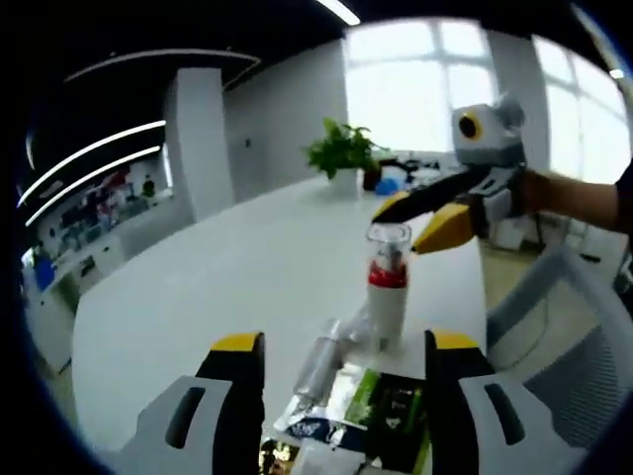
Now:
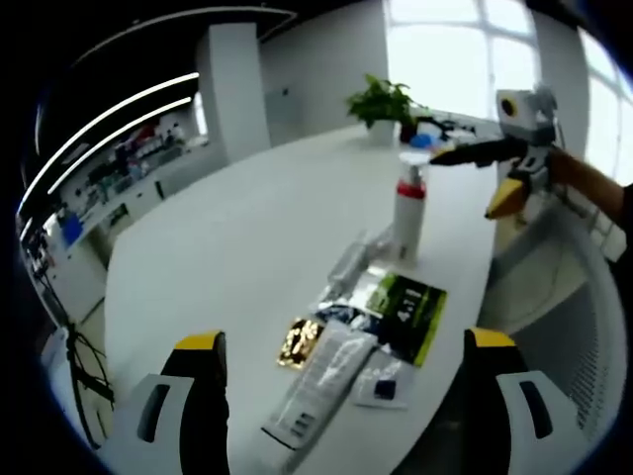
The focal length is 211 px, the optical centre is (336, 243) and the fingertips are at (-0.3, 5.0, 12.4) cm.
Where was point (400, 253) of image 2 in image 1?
[379, 345]
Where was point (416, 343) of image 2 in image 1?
[413, 452]
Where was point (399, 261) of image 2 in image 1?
[379, 354]
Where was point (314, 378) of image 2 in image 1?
out of view
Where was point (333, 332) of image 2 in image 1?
[310, 452]
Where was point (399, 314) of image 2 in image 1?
[387, 421]
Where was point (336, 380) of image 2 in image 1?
out of view
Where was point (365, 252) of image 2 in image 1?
[336, 349]
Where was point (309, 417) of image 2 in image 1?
out of view
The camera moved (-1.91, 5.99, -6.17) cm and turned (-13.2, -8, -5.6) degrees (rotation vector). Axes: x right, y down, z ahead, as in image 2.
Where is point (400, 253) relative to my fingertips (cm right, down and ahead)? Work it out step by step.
In image 1: (379, 345)
Lens distortion: too large to triangulate
Depth: about 29.9 cm
Right of the camera: about 9.4 cm
Down from the camera: about 1.5 cm
From the fingertips = (right, down, depth) - fingertips = (9.4, 1.5, 29.9) - (-0.3, 5.0, 12.4) = (9.7, -3.5, 17.5) cm
If I closed now, would that point be between the fingertips? no
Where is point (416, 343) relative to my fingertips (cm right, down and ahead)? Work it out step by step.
In image 1: (413, 452)
Lens distortion: too large to triangulate
Depth: about 21.2 cm
Right of the camera: about 9.4 cm
Down from the camera: about 11.6 cm
From the fingertips = (right, down, depth) - fingertips = (9.4, 11.6, 21.2) - (-0.3, 5.0, 12.4) = (9.7, 6.6, 8.8) cm
If I closed now, would that point be between the fingertips? no
